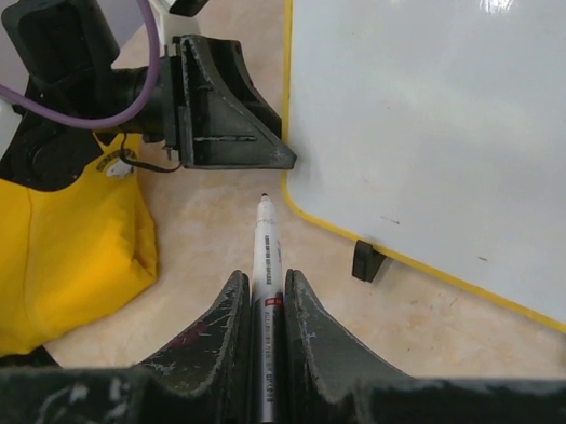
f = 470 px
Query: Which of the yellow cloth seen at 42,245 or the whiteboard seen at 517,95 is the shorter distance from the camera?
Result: The whiteboard
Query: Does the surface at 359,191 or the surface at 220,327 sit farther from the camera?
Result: The surface at 359,191
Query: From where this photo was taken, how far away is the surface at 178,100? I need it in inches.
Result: 14.2 inches
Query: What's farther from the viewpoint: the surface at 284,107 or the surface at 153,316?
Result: The surface at 153,316
